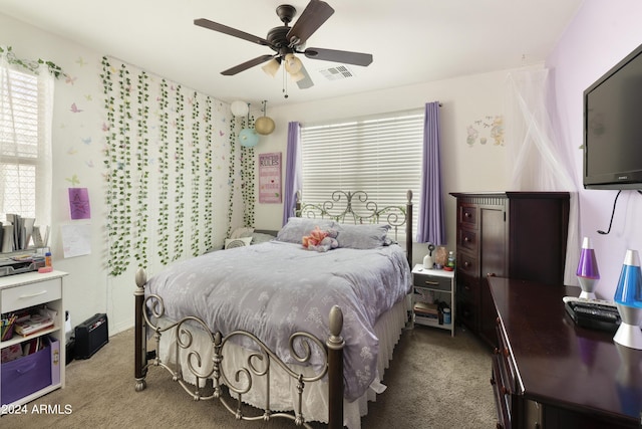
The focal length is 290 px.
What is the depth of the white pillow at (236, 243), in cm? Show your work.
Endpoints: (224, 244), (252, 240)
True span ≈ 40.0 cm
Apparent span = √((252 - 224)² + (244 - 240)²) = 28 px
Distance from the camera = focal length · true span / apparent span = 290 · 40.0 / 28 = 414.3 cm
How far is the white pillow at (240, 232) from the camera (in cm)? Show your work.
Endpoints: (230, 233), (254, 231)
True span ≈ 36.0 cm
Apparent span = √((254 - 230)² + (233 - 231)²) = 24 px
Distance from the camera = focal length · true span / apparent span = 290 · 36.0 / 24 = 435.0 cm
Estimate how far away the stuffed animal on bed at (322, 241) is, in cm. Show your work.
Endpoints: (302, 239), (338, 243)
True span ≈ 38.2 cm
Apparent span = √((338 - 302)² + (243 - 239)²) = 36 px
Distance from the camera = focal length · true span / apparent span = 290 · 38.2 / 36 = 307.7 cm
